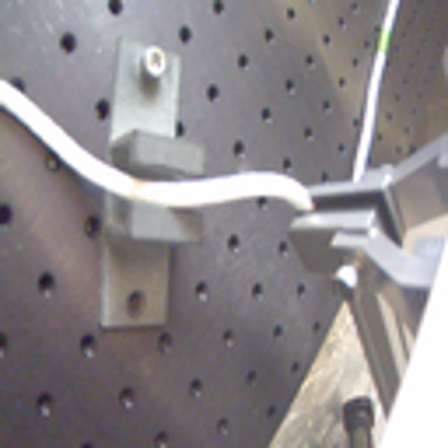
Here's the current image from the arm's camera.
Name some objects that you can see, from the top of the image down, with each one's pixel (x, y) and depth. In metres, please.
- silver screw: [155, 61]; 0.149 m
- black cylindrical part: [358, 414]; 0.477 m

